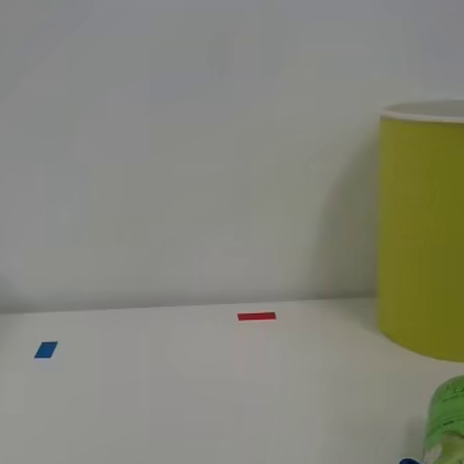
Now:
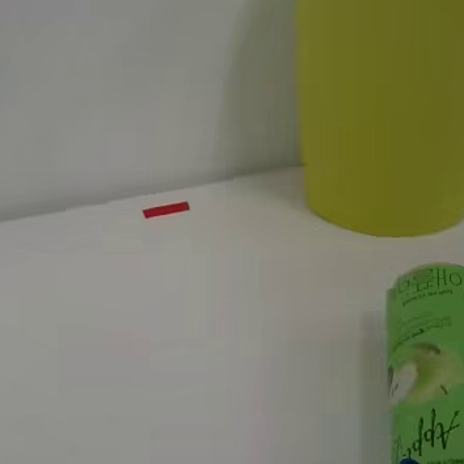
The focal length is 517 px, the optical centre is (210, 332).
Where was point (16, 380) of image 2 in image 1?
[117, 422]
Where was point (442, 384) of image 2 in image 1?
[460, 460]
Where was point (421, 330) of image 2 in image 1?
[451, 421]
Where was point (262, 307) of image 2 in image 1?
[325, 399]
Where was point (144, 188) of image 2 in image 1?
[241, 297]
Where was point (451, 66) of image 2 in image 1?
out of view
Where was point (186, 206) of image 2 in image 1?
[273, 315]
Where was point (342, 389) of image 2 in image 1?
out of view
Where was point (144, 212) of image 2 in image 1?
[238, 316]
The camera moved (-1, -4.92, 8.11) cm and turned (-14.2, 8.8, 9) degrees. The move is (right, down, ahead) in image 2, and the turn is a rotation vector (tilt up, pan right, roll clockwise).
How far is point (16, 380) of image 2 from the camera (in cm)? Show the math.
In image 1: (117, 422)
Lens distortion: small
Corrected for the turn = (117, 422) rotated by (14.2, -8.8, -9) degrees = (40, 314)
Disparity in y = 314 - 380 = -66 px
Pixels from centre = 314 - 332 = -18 px
Depth = (focal length * move down - pixels from centre * move ahead) / disparity = (517 * (-4.92) - (-18) * 8.11) / (-66) = (-2543.64 - (-145.98)) / (-66) = -2397.66 / (-66) = 36.3 cm
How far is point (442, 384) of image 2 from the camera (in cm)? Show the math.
In image 1: (460, 460)
Lens distortion: small
Corrected for the turn = (460, 460) rotated by (14.2, -8.8, -9) degrees = (370, 295)
Disparity in y = 295 - 384 = -89 px
Pixels from centre = 295 - 332 = -37 px
Depth = (focal length * move down - pixels from centre * move ahead) / disparity = (517 * (-4.92) - (-37) * 8.11) / (-89) = (-2543.64 - (-300.07)) / (-89) = -2243.57 / (-89) = 25.2 cm
